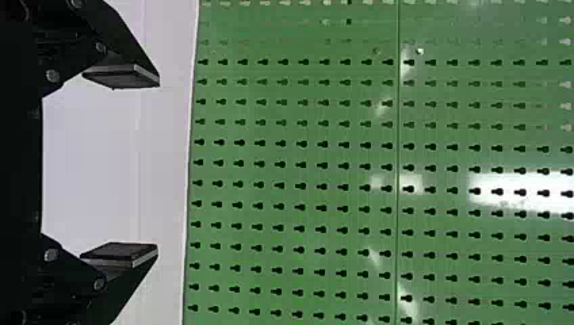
Depth reading at pixel [107, 137], in inches? -> 19.7 inches
Compute the depth of pixel [303, 119] in camera coordinates. Give it in inches. -> 25.1 inches
distance pixel [377, 287] and pixel [107, 137]
Give it in inches. -> 23.4 inches
